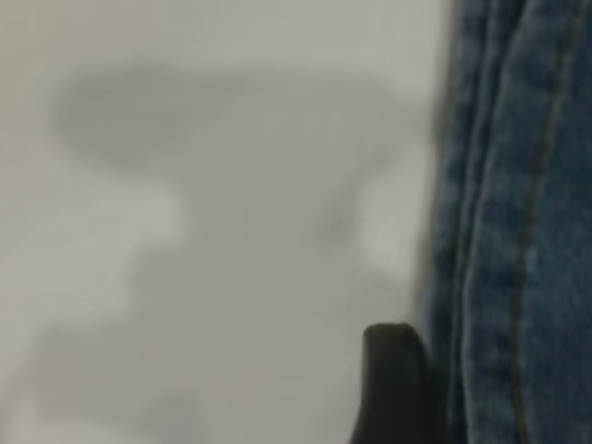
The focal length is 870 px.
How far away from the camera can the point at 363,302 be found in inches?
9.89

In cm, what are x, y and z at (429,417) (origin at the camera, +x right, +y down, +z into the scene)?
(1.5, 2.2, 10.1)

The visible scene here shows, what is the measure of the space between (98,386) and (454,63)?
137mm

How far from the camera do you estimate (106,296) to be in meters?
0.248

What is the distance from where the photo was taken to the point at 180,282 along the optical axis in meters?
0.249

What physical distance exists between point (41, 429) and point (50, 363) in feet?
0.060

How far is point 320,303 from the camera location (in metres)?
0.251

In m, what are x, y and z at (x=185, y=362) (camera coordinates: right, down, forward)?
(-0.031, 0.040, 0.249)

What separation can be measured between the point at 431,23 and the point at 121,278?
115mm

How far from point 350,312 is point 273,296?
0.88 inches

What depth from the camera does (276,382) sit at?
0.250m

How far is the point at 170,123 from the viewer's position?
0.248 metres

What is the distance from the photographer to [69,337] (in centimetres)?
24.7

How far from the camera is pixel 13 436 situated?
246mm

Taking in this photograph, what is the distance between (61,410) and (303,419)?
0.068 metres

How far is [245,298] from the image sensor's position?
25.0 centimetres

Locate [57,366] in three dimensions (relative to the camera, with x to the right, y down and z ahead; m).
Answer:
(-0.067, 0.041, 0.247)
